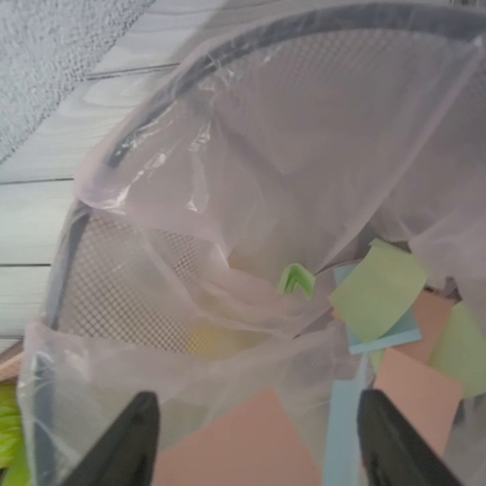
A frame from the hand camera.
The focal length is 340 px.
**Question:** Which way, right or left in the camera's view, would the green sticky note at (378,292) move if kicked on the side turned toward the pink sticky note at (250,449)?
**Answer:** right

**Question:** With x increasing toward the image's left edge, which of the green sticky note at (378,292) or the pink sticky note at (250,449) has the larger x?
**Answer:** the pink sticky note

